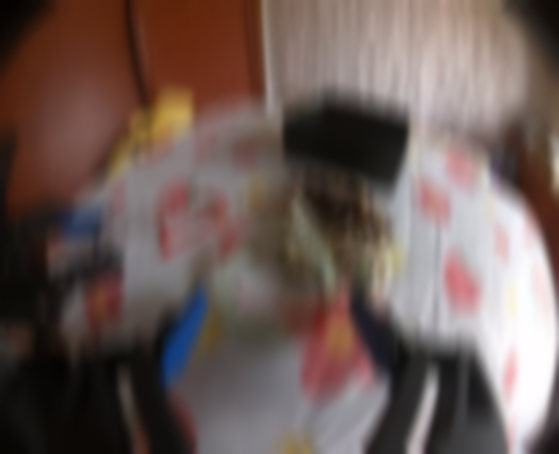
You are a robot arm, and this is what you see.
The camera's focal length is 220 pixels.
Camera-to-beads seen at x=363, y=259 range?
12.8 cm.
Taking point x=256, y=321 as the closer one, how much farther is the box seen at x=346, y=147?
6.1 cm.
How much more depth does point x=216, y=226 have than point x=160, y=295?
4.1 cm.
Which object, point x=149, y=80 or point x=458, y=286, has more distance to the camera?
Point x=149, y=80.
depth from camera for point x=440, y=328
10.6 cm.
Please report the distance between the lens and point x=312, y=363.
10.4 cm.
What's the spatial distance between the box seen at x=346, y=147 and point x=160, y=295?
20.1 cm.
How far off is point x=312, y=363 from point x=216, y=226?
12.8 cm.
